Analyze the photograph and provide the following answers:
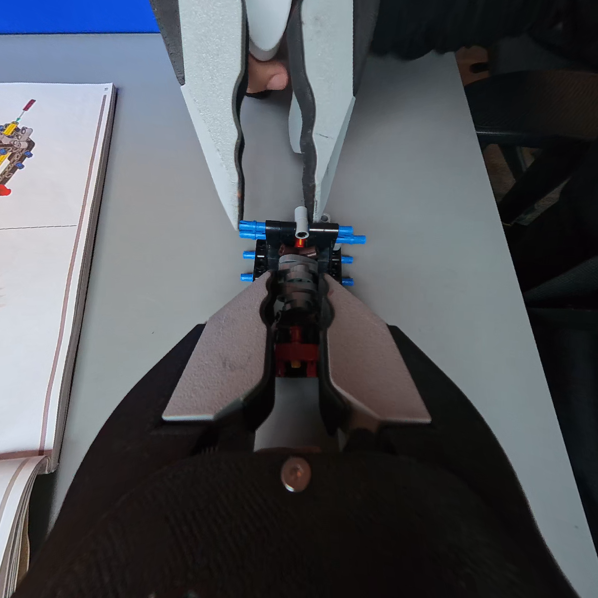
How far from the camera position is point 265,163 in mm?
194

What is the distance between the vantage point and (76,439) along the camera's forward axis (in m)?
0.13

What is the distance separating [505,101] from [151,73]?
1.109 feet

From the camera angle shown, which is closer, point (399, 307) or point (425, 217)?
point (399, 307)

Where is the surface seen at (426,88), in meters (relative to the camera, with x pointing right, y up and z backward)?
(0.117, 0.194, -0.231)

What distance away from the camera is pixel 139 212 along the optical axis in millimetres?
174

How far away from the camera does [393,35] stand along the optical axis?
21.7cm

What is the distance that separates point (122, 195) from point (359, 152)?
18.2 cm

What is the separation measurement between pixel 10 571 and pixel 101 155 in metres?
0.23

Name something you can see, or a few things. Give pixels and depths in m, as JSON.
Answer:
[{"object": "lego model", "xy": [297, 258], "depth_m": 0.138}, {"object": "grey table", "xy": [404, 194], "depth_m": 0.194}, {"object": "grey tube", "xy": [302, 225], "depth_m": 0.133}]

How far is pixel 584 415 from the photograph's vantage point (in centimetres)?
14.6

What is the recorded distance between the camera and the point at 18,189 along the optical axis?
16.9cm

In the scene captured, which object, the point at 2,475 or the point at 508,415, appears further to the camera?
the point at 508,415

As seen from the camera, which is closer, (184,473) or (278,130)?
(184,473)

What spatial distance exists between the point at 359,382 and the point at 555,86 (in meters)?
0.40

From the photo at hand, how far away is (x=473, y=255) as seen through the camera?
181 millimetres

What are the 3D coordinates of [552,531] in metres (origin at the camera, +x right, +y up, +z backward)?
(0.133, -0.122, -0.132)

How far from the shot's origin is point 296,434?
13.9 centimetres
